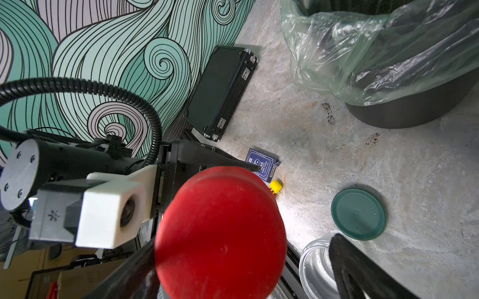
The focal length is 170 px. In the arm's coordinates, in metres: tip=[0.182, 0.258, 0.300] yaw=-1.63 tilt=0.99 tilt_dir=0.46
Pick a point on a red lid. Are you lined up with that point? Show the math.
Red lid: pixel (220, 233)
Spot straight below the gripper: (244, 243)
Error right in the picture ≈ 0.006 m (measured parallel to the ground, though from here the point appears left of the landing spot)
Error up in the picture ≈ 0.007 m
Picture right, in the arm's axes = (cos(yaw), sin(yaw)) = (cos(-1.63), sin(-1.63)) = (-0.059, -0.998)
Picture up, in the arm's axes = (-sin(yaw), cos(yaw)) = (0.998, -0.059)
Move = error right · picture right + error up · picture up = 0.006 · (-0.059, -0.998) + 0.007 · (0.998, -0.059) = (0.007, -0.006) m
Goal = tip + move = (0.182, 0.258) + (0.007, -0.006) = (0.189, 0.252) m
Distance to move = √(0.007² + (-0.006)²) = 0.009 m
Lined up (within 0.02 m)? 0.009 < 0.02, so yes
